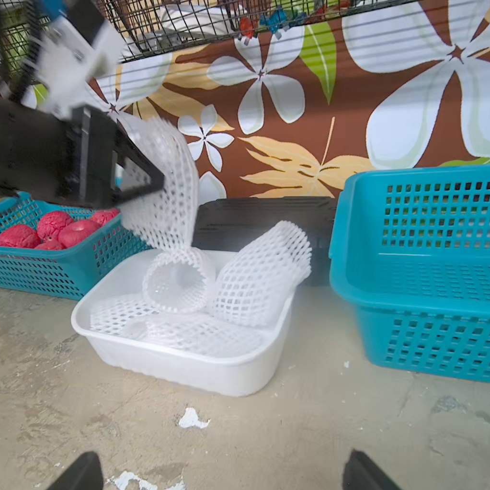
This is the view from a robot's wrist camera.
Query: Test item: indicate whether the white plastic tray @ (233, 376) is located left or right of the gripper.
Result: Right for the white plastic tray @ (233, 376).
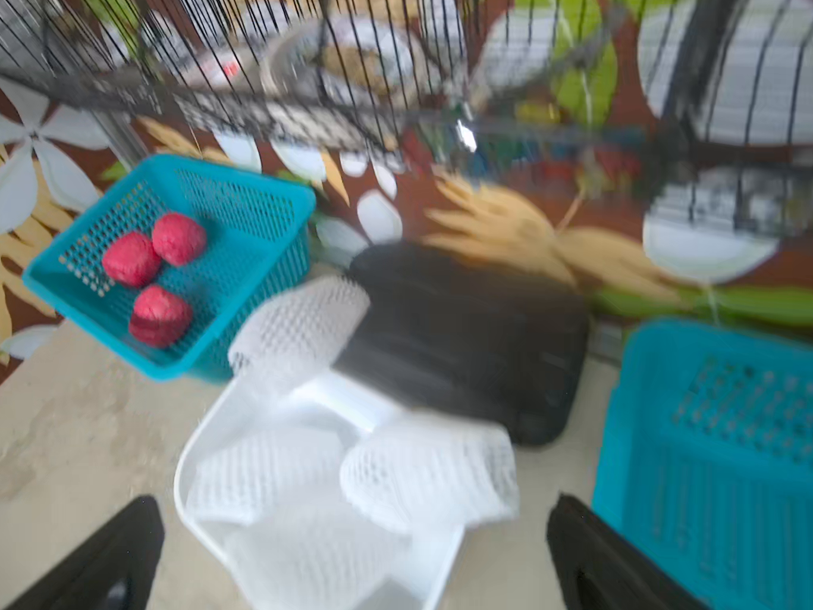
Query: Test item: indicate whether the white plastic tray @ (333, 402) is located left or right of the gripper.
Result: Left for the white plastic tray @ (333, 402).
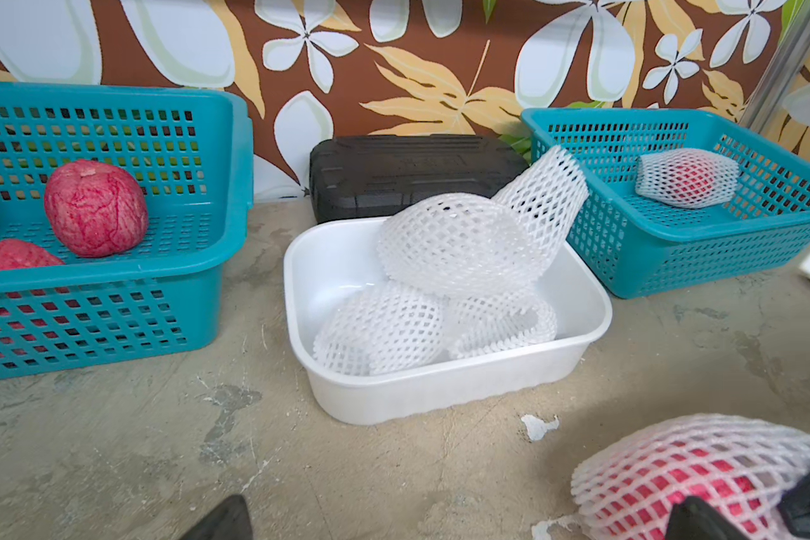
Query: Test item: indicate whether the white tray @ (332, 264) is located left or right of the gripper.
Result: Left for the white tray @ (332, 264).
